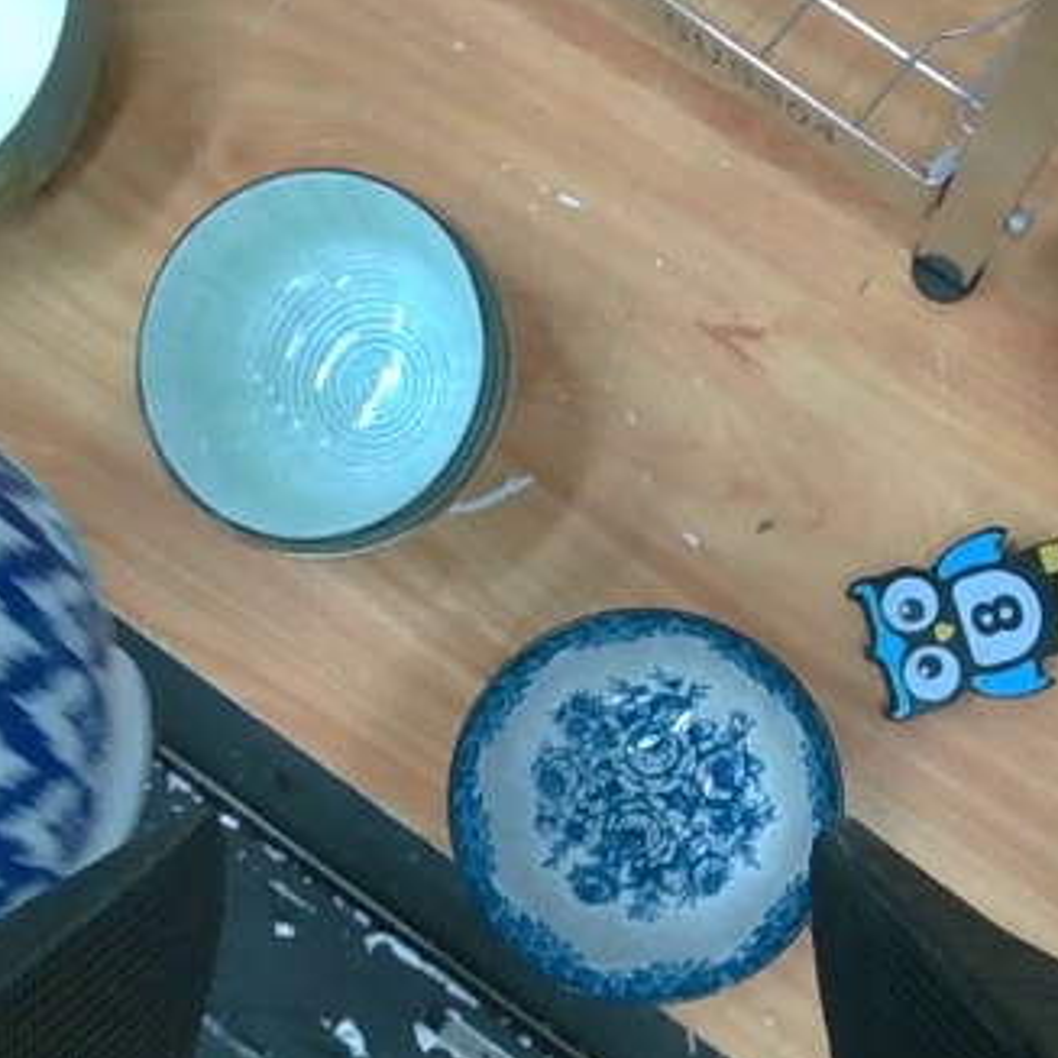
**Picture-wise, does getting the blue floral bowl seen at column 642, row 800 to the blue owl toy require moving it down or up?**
up

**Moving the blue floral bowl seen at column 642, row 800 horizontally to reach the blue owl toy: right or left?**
right

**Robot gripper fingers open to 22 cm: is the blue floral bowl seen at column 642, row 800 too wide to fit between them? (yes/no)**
no

